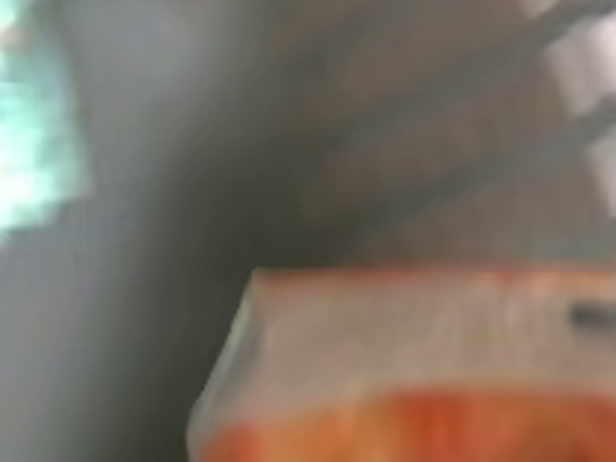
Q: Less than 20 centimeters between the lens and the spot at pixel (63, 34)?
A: No
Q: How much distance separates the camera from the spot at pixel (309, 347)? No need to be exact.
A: ~8 centimeters
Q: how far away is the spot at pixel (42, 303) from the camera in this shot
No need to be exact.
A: ~39 centimeters
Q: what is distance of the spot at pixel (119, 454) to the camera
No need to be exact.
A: ~39 centimeters
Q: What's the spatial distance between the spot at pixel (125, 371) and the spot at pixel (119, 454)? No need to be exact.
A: ~3 centimeters
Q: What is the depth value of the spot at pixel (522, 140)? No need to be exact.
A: ~33 centimeters
